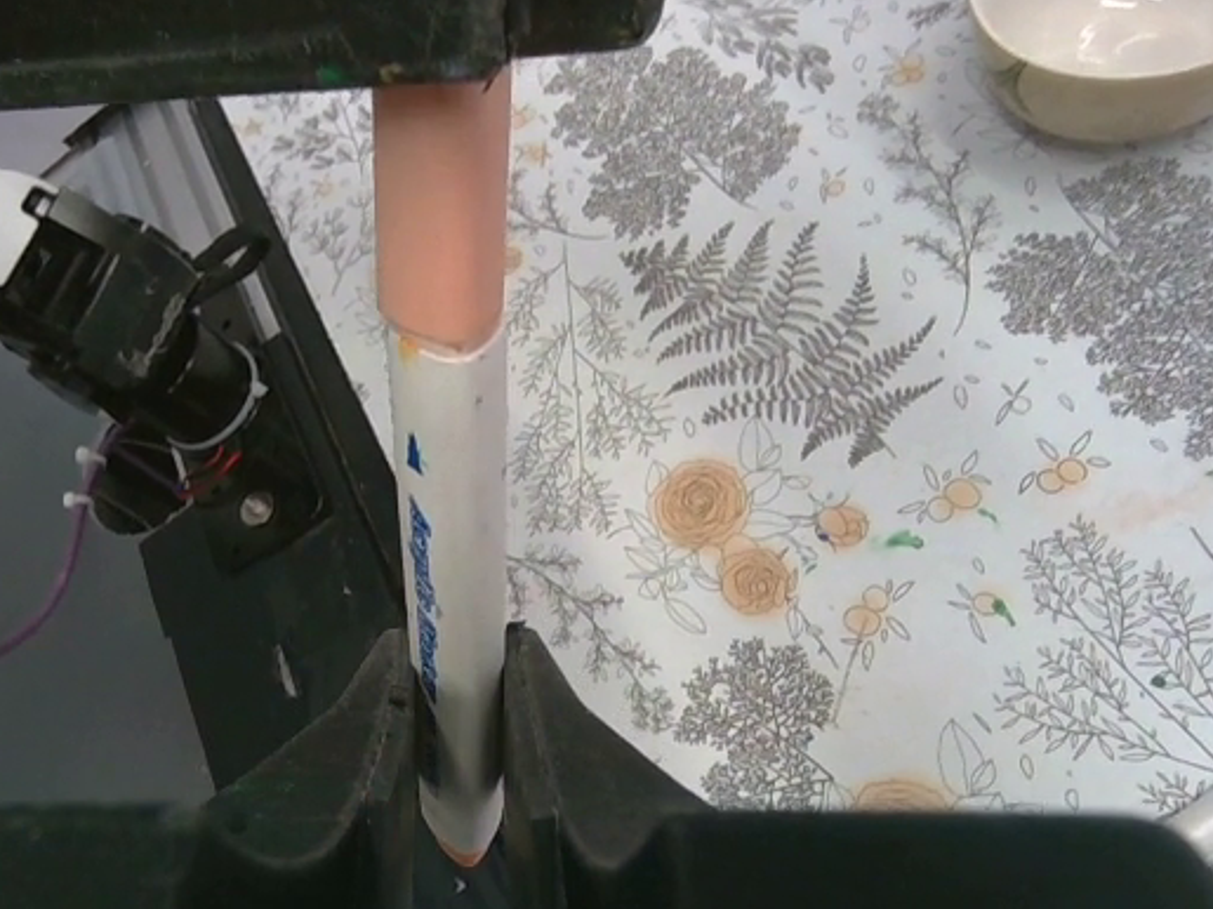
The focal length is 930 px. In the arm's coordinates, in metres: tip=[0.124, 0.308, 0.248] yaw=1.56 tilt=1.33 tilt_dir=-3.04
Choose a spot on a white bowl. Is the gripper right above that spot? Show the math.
White bowl: at (1103, 45)
Spot straight below the gripper: (725, 821)
Offset right in the picture ~ 0.187 m
Offset up in the picture ~ 0.291 m
Picture right, in the arm's axes = (cos(yaw), sin(yaw)) = (cos(1.56), sin(1.56)) = (0.011, 1.000)
Picture up, in the arm's axes = (-sin(yaw), cos(yaw)) = (-1.000, 0.011)
Move = offset right * picture right + offset up * picture up = 0.187 * (0.011, 1.000) + 0.291 * (-1.000, 0.011) = (-0.289, 0.190) m
Goal = tip + move = (0.124, 0.308) + (-0.289, 0.190) = (-0.165, 0.498) m
Distance to move = sqrt((-0.289)**2 + 0.190**2) = 0.346 m
Lined up (within 0.02 m)? 0.346 >= 0.02, so no
